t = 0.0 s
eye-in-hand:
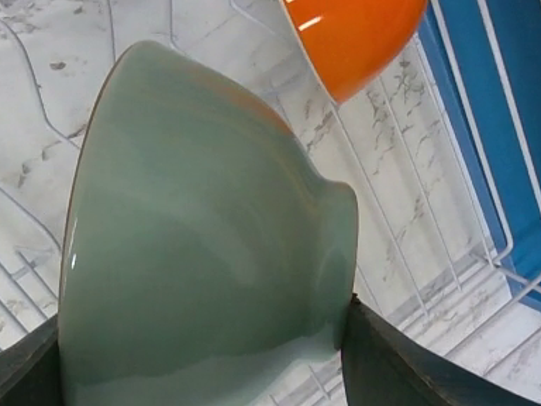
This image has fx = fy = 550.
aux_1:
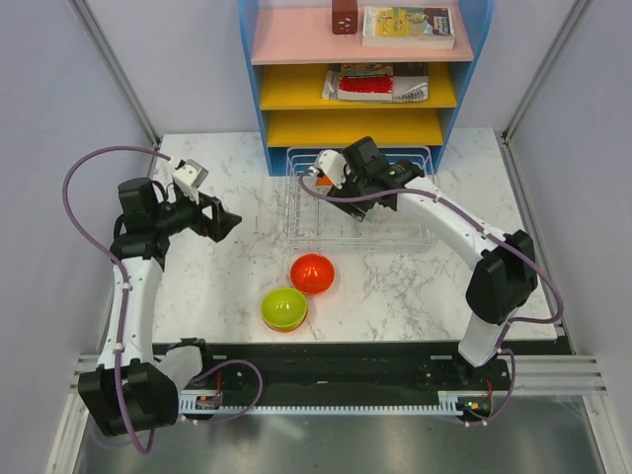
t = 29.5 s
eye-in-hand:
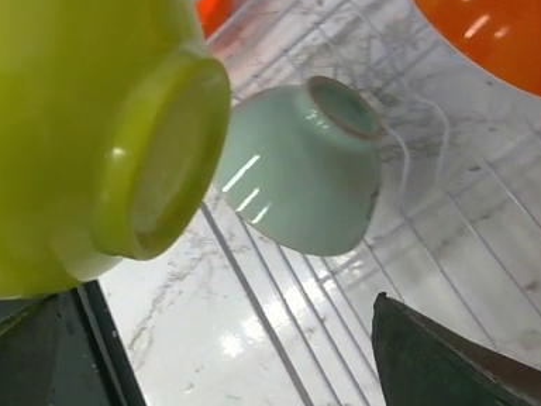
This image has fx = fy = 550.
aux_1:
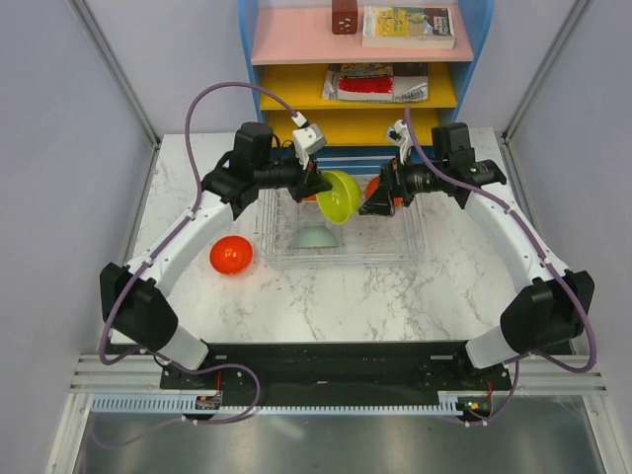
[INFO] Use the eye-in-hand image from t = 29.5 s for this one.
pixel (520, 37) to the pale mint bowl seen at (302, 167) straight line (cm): 12.0
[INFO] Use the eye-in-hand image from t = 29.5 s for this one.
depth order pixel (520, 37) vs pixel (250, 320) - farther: pixel (250, 320)
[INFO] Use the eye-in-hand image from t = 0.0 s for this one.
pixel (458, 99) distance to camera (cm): 36.0
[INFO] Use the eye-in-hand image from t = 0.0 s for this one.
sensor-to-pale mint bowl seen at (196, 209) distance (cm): 11.6
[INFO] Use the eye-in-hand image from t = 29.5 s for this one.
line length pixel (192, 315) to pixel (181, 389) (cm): 6.2
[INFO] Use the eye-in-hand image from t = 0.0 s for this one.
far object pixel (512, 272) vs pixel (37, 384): pixel (512, 272)
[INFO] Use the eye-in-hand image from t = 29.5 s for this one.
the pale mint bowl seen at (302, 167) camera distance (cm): 30.3
